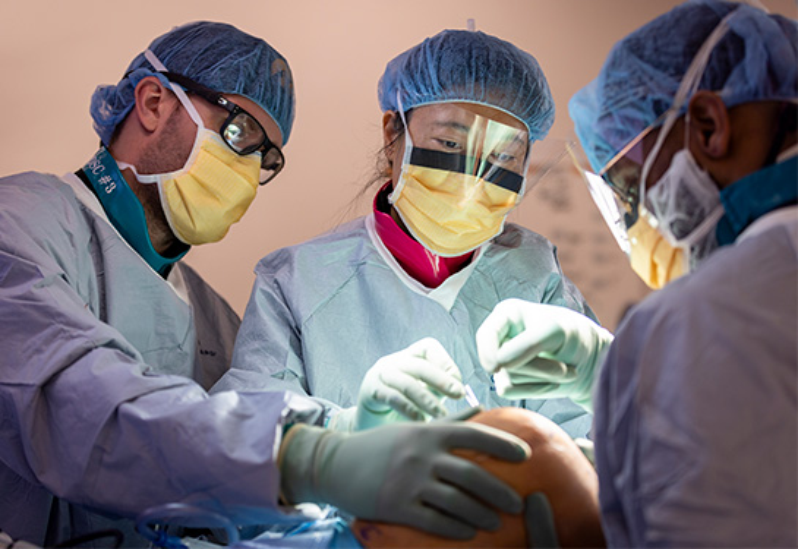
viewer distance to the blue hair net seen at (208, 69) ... 1.408 m.
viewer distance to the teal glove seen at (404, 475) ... 0.991 m.
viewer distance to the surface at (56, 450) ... 1.076 m.
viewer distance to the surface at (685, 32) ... 1.017 m.
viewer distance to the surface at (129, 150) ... 1.422 m.
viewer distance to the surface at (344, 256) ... 1.401 m.
